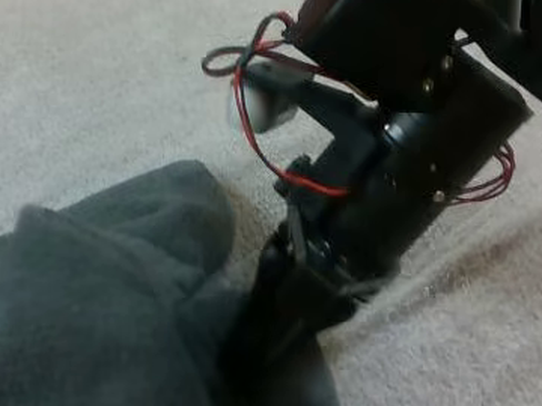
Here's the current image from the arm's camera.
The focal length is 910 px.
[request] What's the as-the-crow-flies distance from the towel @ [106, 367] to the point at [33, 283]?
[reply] 6.5 cm
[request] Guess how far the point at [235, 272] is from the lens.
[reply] 53.4 cm
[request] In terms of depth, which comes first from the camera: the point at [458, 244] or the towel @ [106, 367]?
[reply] The towel @ [106, 367]
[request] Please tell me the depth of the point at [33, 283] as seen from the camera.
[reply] 48.7 cm
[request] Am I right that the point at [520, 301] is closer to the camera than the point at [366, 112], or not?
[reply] Nope
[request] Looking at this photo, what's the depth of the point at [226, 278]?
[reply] 52.9 cm
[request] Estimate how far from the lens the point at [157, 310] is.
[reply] 48.9 cm
